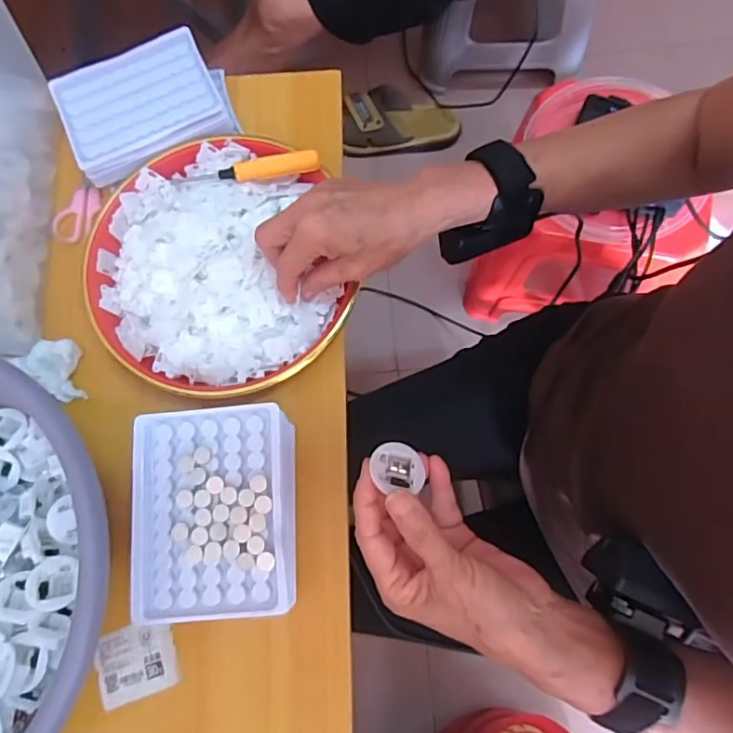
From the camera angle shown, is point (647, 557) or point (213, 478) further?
point (213, 478)

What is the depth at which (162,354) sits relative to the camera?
418 millimetres

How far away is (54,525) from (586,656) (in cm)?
33.0

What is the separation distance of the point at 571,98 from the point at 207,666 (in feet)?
2.54

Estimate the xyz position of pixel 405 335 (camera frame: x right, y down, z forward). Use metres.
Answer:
(0.066, -0.053, 0.939)

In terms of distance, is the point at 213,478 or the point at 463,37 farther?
the point at 463,37

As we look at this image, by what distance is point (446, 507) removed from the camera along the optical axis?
0.33 m

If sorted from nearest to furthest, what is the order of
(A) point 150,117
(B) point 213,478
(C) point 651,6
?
(B) point 213,478 → (A) point 150,117 → (C) point 651,6

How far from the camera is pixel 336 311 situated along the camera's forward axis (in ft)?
1.41

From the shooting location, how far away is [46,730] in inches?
11.20

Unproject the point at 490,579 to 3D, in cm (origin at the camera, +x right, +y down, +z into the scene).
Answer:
(6.5, 11.2, 28.8)

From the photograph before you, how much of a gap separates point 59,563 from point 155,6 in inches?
38.98

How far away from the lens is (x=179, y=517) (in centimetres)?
35.1

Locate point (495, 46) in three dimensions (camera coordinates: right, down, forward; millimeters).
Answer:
(225, -559, 958)

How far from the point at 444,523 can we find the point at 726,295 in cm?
19.1

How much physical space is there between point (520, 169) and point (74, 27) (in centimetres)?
96.6

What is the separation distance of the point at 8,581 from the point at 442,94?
3.408ft

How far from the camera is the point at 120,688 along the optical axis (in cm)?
38.7

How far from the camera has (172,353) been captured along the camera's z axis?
0.42m

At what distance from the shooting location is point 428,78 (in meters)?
1.05

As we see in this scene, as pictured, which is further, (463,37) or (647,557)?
(463,37)

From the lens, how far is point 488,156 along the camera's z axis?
0.37 meters

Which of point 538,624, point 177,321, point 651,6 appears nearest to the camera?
point 538,624
